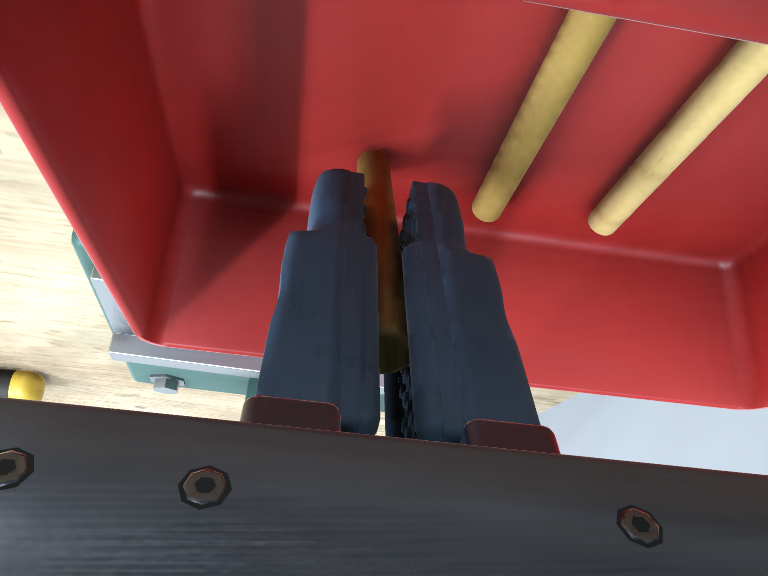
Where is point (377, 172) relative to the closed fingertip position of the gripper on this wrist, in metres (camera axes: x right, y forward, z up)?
(0.000, 0.023, 0.018)

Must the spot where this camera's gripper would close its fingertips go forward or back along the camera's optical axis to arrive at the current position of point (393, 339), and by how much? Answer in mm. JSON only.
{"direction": "back", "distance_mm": 44}

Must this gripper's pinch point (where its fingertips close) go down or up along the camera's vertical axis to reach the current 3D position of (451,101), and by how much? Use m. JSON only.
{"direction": "up", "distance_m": 0.036}

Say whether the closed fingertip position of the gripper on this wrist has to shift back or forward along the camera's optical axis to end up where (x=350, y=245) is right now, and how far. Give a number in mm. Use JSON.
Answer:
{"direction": "back", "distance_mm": 35}

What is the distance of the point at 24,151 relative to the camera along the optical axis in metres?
0.213

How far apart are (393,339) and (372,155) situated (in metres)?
0.094

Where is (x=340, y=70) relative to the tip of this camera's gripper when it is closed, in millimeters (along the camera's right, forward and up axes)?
(-10, 13, 42)

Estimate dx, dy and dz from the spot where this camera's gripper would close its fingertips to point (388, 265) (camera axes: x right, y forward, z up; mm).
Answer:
(2, -24, -10)

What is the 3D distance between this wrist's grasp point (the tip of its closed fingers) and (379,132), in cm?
4.7

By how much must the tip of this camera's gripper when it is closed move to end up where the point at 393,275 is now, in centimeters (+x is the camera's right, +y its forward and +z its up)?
(0.3, -2.7, -1.2)

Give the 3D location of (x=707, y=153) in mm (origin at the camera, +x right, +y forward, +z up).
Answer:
(94, 186, 39)

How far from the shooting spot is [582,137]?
0.184 meters

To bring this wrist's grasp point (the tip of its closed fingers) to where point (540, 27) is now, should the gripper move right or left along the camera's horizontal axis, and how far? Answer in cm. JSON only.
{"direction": "right", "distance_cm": 3.8}

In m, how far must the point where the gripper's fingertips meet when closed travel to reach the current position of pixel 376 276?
0.041

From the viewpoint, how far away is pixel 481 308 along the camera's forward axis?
0.108 metres

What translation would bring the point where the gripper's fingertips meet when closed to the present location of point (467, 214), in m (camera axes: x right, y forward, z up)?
(0.031, 0.072, 0.012)

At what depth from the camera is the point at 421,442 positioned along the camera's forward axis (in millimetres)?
69

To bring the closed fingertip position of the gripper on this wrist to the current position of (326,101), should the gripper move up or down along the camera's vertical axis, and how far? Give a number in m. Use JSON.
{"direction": "up", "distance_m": 0.037}
